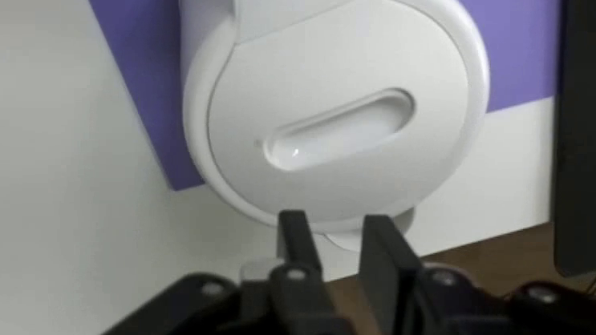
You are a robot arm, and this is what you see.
Question: What's the distance from my viewpoint to pixel (14, 237), in centimeters?
Answer: 47.5

Question: In this picture, how far from the camera is pixel (401, 272), in centimeters?
Answer: 13.8

Question: which one is more distant pixel (429, 323) or pixel (285, 95)
Answer: pixel (285, 95)

Question: So is pixel (237, 104) further from the camera than 30 cm, would you say?
Answer: no

Question: Estimate depth: pixel (140, 207). I need it in centimeters.
Answer: 47.3

Question: What distance separates pixel (334, 123) from the camera, in centimeters?
Answer: 24.1

Question: Report the point-to-point distance between pixel (237, 104) and pixel (429, 323). I need it in centimeters.
Answer: 12.6

Question: Compute the norm of the vector from pixel (285, 95) to pixel (401, 272). I need it in centimeters.
Answer: 10.2

